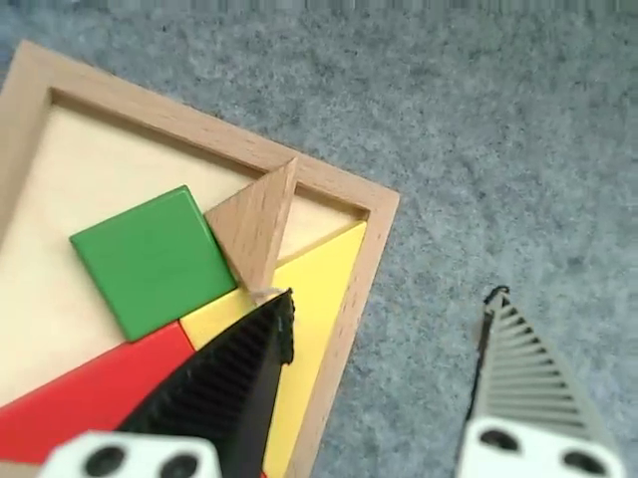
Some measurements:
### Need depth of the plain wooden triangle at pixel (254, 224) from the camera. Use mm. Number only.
131

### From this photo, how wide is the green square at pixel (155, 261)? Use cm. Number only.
3.5

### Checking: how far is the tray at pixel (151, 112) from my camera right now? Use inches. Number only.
5.1

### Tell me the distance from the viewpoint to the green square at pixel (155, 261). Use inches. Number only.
5.2

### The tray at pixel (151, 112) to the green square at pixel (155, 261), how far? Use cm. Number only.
4.3

